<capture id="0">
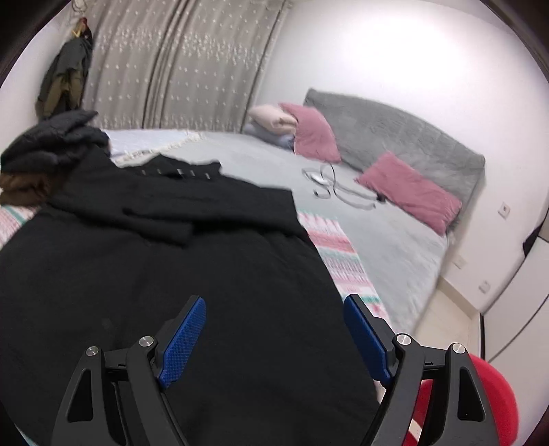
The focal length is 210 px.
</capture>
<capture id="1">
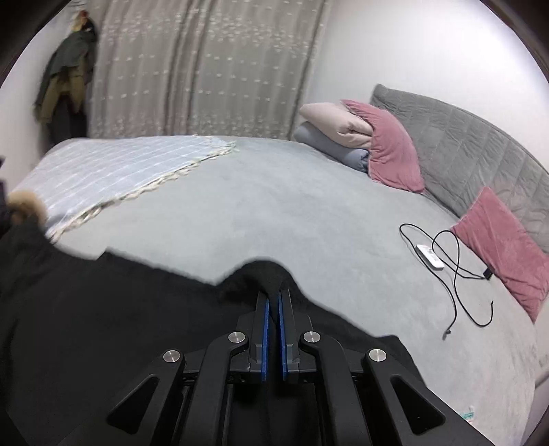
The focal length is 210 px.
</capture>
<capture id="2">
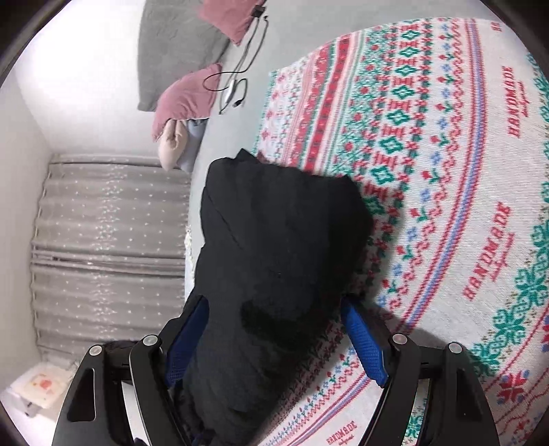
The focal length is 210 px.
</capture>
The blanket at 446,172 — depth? 6.7 cm
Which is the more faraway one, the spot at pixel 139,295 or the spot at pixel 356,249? The spot at pixel 139,295
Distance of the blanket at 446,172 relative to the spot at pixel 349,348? 10.9 cm
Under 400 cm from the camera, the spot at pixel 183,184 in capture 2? Yes
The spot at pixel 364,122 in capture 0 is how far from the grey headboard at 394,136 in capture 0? 29.8 cm
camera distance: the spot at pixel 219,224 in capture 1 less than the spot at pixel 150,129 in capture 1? Yes
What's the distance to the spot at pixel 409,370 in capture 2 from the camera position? 5.2 cm
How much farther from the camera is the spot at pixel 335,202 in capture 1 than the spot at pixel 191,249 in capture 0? 25.2 cm
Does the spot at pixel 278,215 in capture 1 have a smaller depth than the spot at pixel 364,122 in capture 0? Yes
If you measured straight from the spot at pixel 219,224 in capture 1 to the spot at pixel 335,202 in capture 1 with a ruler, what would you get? 32.6 cm
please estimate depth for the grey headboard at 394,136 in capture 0 132.1 cm
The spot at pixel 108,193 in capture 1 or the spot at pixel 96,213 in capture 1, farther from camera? The spot at pixel 108,193 in capture 1
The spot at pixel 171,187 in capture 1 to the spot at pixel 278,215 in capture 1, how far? 23.5 cm
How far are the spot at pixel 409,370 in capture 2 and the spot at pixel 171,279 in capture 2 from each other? 233.3 cm
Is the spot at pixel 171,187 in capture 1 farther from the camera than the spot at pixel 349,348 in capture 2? Yes
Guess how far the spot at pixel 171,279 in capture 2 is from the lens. 204.3 cm
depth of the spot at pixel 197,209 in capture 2 90.0 cm
